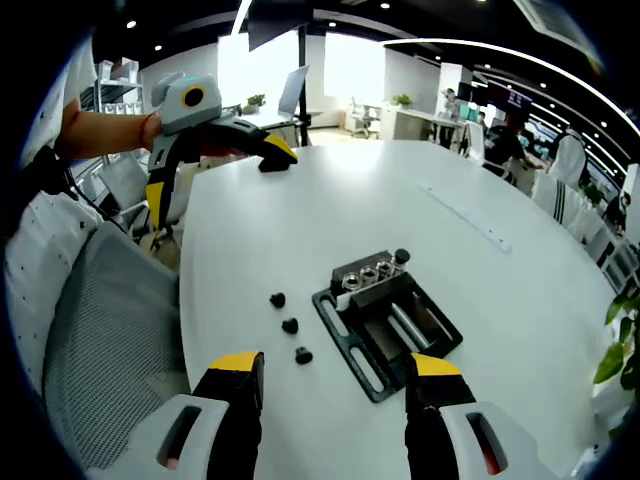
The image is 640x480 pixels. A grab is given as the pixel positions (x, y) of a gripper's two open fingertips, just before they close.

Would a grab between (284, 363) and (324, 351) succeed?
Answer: Yes

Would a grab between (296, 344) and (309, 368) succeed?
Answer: Yes

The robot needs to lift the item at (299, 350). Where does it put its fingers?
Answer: [[290, 363], [318, 351]]

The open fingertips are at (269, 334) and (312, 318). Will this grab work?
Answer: Yes

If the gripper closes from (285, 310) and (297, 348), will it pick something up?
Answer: No

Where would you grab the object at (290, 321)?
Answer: [[287, 343], [295, 311]]

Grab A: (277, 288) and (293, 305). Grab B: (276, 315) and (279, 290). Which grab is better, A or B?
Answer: B

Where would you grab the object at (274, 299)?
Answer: [[277, 290], [279, 315]]

